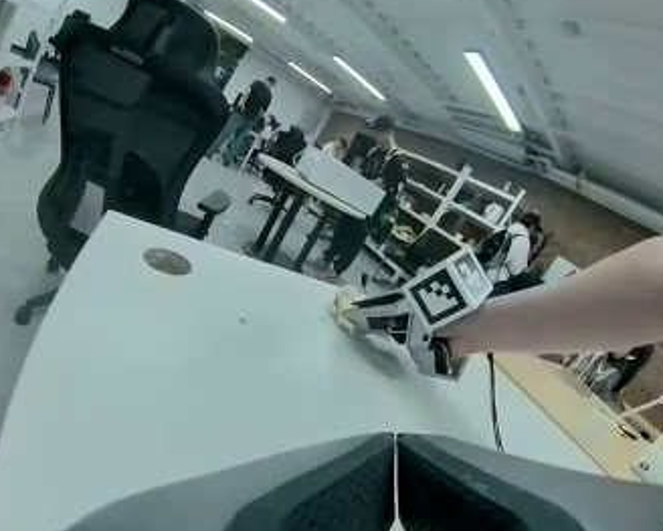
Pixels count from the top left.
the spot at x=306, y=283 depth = 21 in
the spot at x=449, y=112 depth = 168 in
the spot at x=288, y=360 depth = 12 in
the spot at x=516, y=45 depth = 82 in
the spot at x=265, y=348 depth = 12 in
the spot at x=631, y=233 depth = 101 in
